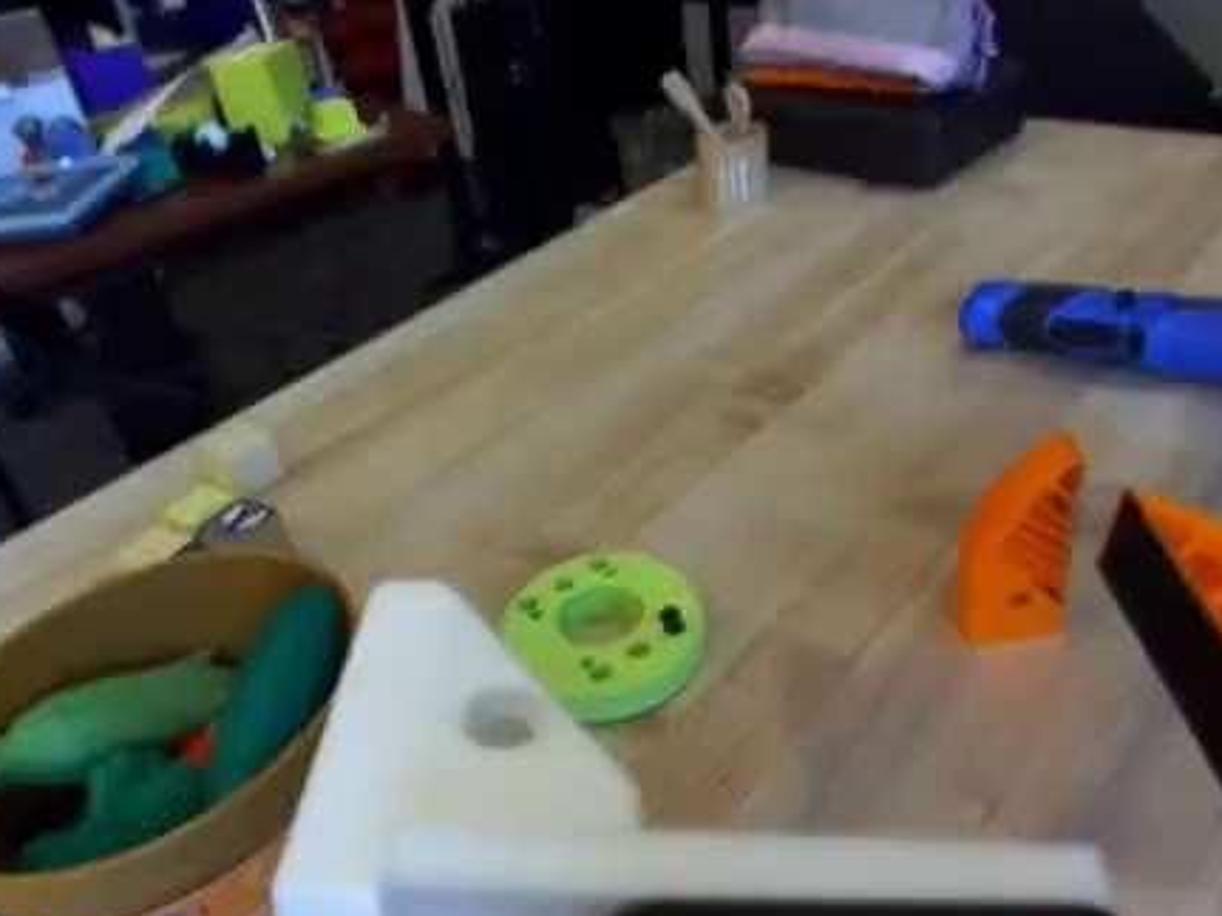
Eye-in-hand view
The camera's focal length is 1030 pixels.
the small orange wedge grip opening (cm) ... 4.2
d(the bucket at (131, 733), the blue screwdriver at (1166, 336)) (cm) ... 53.4
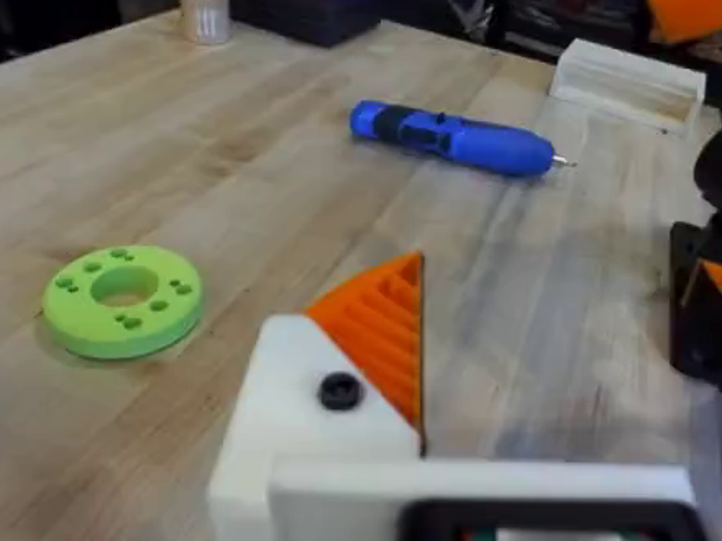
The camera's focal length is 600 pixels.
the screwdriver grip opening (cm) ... 4.7
